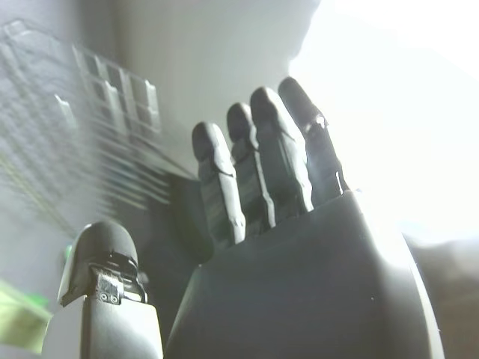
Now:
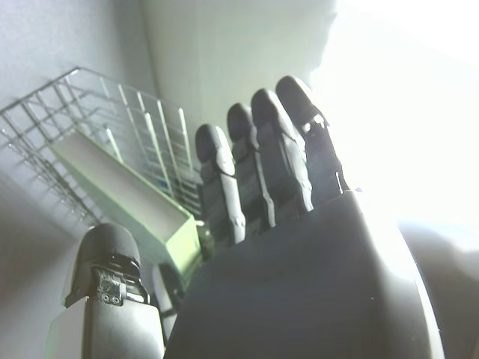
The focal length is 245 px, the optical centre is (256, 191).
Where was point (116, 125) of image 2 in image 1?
[71, 97]
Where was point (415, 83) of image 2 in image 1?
[390, 81]
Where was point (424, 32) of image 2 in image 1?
[403, 31]
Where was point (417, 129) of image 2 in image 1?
[387, 127]
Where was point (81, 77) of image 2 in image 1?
[31, 38]
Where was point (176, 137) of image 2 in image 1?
[144, 117]
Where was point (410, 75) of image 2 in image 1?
[386, 72]
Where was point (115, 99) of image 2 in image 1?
[71, 67]
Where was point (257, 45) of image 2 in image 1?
[237, 25]
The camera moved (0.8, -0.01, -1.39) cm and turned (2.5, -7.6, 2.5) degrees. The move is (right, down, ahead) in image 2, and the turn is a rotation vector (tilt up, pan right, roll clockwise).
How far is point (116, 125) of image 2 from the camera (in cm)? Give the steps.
Match in image 1: (71, 97)
Lens distortion: small
With the camera's turn undone = (71, 97) rotated by (-2.5, 7.6, -2.5) degrees = (117, 123)
Disparity in y = 123 - 125 = -2 px, too small to triangulate
Depth ~ 40.5 cm
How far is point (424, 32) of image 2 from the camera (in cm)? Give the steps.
Match in image 1: (403, 31)
Lens distortion: small
With the camera's turn undone = (403, 31) rotated by (-2.5, 7.6, -2.5) degrees = (438, 25)
Disparity in x = 438 - 424 = 14 px
Pixels from centre = 438 - 256 = 182 px
Depth = (focal length * move right - pixels from centre * move ahead) / disparity = (245 * 0.8 - 182 * (-1.39)) / 14 = (196 - (-252.98)) / 14 = 448.98 / 14 = 32.1 cm
